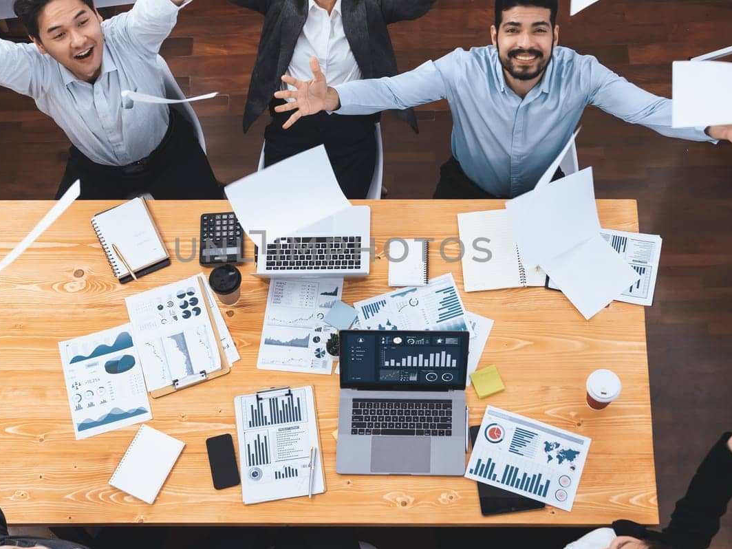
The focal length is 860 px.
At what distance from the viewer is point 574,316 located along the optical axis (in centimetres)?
217

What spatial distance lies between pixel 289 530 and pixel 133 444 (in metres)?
0.47

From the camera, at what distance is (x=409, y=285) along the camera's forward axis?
2.22 meters

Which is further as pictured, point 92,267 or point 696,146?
point 696,146

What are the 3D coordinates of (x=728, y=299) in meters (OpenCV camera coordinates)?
(1.27, 0.09, 3.09)

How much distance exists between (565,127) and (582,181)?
44 centimetres

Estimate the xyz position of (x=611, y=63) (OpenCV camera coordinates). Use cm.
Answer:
(99, -85, 351)

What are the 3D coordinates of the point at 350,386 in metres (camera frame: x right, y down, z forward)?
(-0.04, 0.27, 2.10)

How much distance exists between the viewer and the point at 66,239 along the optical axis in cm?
228

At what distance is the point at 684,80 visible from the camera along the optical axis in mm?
2180

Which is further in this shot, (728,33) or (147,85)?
(728,33)

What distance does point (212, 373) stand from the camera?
2124 mm

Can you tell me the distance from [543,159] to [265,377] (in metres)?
1.05

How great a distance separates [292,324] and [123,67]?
0.93m

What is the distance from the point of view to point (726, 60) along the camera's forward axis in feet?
11.3

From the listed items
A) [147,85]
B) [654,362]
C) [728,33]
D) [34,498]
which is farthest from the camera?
[728,33]

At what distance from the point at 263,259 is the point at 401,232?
0.38 metres

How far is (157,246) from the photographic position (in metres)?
2.25

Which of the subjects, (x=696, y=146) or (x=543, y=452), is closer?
(x=543, y=452)

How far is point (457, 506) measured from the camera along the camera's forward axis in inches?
78.5

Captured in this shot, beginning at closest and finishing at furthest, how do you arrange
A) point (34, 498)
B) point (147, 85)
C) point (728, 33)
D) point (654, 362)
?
point (34, 498)
point (147, 85)
point (654, 362)
point (728, 33)

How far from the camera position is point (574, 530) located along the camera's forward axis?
2.21 m

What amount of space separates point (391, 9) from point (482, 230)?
87 centimetres
